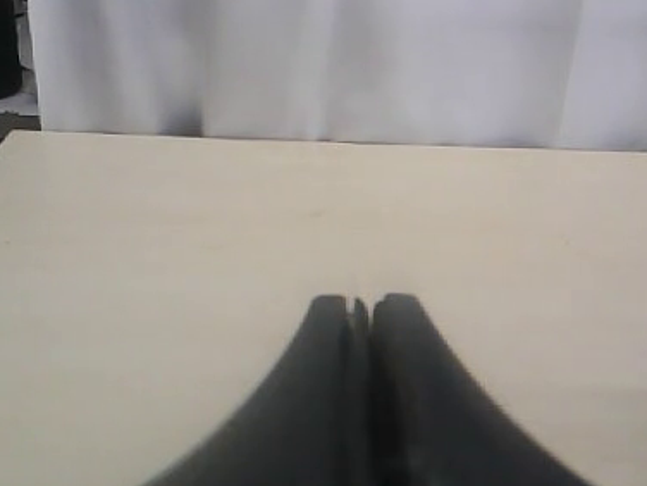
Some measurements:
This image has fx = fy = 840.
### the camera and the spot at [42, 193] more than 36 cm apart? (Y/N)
Y

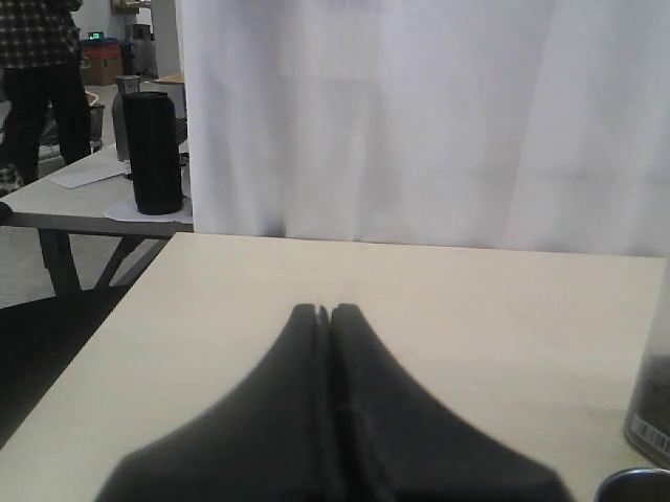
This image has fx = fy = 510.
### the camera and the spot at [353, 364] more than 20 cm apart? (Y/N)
N

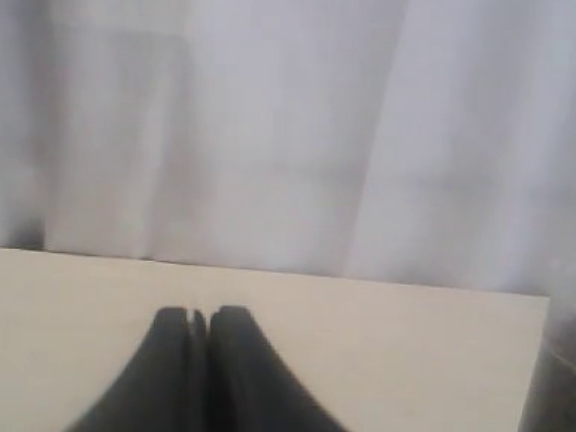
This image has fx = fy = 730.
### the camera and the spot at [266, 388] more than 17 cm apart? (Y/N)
N

